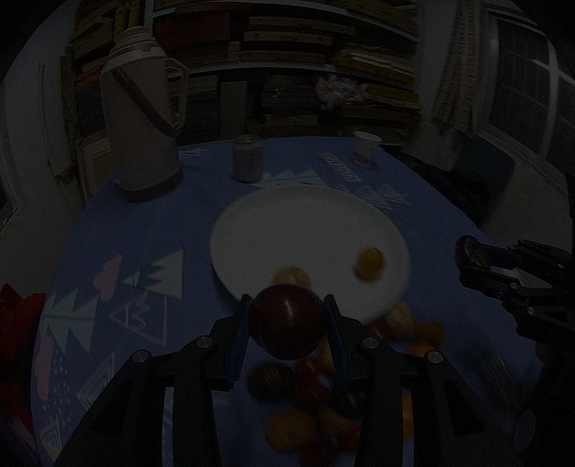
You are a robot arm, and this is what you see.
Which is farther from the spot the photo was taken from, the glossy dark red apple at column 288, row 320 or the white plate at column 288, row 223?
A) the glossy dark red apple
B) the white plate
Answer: B) the white plate
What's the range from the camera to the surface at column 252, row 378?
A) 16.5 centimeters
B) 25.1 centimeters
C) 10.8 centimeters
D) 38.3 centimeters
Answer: A) 16.5 centimeters
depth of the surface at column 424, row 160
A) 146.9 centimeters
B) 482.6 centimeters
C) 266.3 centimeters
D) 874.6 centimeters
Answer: A) 146.9 centimeters
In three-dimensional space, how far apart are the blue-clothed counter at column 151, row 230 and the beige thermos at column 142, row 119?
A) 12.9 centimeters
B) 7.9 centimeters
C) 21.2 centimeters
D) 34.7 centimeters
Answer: C) 21.2 centimeters
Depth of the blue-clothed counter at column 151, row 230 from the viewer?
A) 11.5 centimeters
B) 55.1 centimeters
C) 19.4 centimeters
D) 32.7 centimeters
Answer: D) 32.7 centimeters
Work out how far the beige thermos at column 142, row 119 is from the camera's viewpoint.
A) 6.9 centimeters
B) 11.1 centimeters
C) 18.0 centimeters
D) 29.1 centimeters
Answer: D) 29.1 centimeters
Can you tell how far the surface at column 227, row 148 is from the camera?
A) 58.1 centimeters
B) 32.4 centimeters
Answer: A) 58.1 centimeters
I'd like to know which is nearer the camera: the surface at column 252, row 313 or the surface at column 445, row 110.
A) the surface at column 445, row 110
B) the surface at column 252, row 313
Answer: B) the surface at column 252, row 313
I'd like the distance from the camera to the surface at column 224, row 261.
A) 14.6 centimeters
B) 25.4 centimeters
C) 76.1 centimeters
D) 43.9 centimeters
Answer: B) 25.4 centimeters
